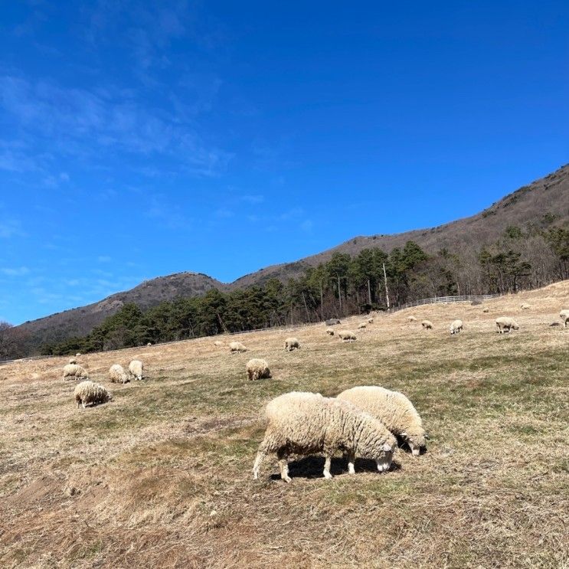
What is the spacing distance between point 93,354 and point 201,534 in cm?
6272

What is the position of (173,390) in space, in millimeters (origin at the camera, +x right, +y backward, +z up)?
(-5945, -21391, -5658)

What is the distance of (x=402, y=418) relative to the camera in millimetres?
10711

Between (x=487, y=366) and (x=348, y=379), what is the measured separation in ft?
20.4

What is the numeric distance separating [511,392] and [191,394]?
1384 centimetres

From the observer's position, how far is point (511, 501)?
6797mm

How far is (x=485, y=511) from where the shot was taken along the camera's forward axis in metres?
6.58

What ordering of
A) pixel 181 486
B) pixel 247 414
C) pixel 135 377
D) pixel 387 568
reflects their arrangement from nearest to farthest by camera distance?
pixel 387 568
pixel 181 486
pixel 247 414
pixel 135 377

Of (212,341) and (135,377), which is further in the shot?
(212,341)

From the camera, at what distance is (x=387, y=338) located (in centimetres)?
3603

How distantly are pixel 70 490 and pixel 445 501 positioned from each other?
823 cm

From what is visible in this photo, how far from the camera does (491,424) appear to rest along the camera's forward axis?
1091cm

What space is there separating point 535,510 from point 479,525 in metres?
1.07

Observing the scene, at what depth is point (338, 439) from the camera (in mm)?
8891

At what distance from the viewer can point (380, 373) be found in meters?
19.5

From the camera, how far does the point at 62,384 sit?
29.9m

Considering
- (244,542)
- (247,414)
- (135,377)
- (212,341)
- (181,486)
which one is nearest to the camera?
(244,542)

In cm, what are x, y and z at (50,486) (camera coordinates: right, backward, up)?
(-567, -970, -491)

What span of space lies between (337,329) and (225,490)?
151 feet

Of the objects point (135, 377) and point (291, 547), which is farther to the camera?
point (135, 377)

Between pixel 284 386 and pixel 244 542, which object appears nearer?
pixel 244 542

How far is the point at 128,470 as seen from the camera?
984cm

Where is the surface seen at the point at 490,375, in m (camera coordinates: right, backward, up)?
(8.26, -16.02, -3.65)
